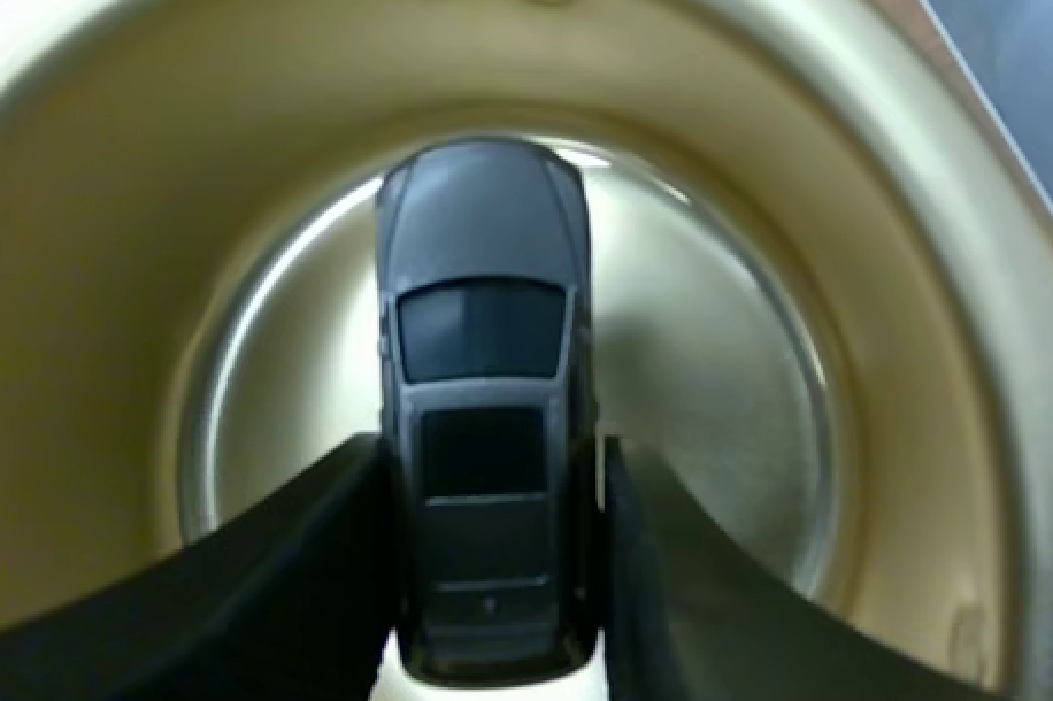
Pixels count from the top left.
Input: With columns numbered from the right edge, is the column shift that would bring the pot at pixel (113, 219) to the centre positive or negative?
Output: Negative
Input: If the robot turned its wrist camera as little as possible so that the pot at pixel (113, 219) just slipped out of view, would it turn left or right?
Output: Right
